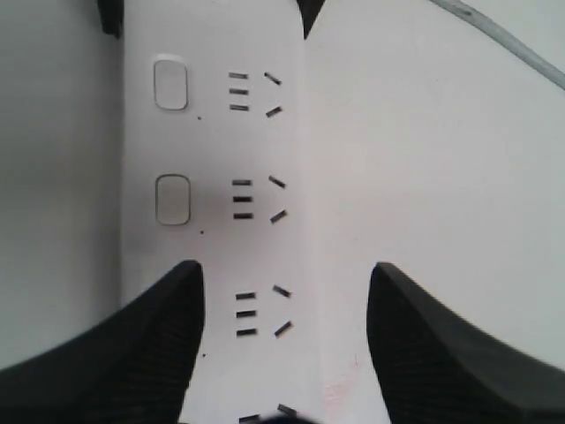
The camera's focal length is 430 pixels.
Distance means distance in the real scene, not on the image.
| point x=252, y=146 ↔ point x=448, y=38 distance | 15 cm |
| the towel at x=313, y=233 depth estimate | not in view |
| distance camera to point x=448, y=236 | 23 cm |
